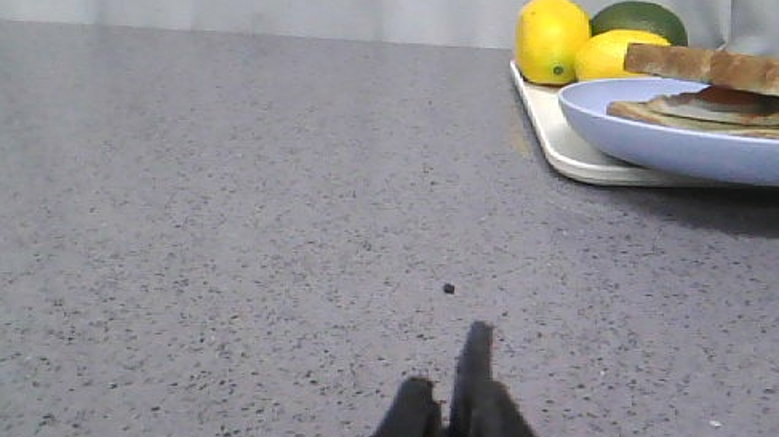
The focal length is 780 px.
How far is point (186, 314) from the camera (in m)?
0.326
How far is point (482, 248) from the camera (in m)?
0.392
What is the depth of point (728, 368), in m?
0.312
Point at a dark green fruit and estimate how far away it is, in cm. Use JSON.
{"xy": [639, 20], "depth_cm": 63.0}
